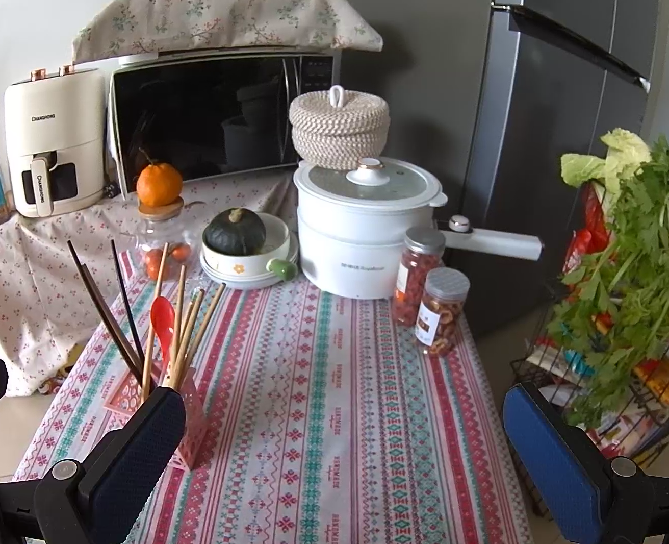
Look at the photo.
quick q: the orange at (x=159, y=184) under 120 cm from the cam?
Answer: yes
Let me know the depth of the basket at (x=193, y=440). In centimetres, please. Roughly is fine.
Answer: Approximately 36 cm.
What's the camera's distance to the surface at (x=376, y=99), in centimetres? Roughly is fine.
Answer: Somewhere near 60 cm.
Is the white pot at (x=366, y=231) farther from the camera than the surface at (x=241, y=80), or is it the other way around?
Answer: The surface at (x=241, y=80) is the farther one.
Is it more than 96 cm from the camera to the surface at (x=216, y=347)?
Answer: no
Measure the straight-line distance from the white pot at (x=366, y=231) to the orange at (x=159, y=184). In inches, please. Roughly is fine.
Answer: Approximately 14 in.
